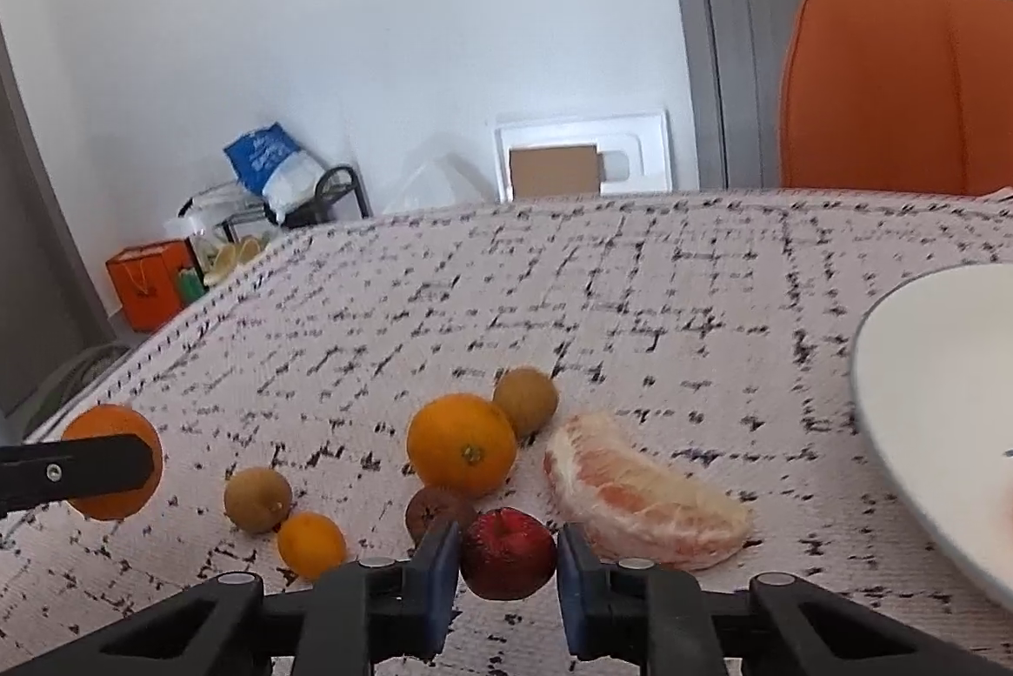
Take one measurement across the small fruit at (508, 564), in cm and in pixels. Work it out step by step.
Actual size ≈ 1.9 cm
Opposite edges: (508, 508), (508, 600)
Size in the image = 600 − 508 = 92 px
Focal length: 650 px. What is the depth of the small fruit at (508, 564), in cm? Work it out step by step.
Depth = focal length × actual size ÷ size in the image = 650 × 1.9 ÷ 92 = 13.4 cm
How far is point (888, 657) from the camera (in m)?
0.06
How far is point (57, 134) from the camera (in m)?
2.06
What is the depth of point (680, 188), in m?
1.65
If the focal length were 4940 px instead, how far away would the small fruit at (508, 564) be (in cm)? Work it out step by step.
Depth = focal length × actual size ÷ size in the image = 4940 × 1.9 ÷ 92 = 102.0 cm
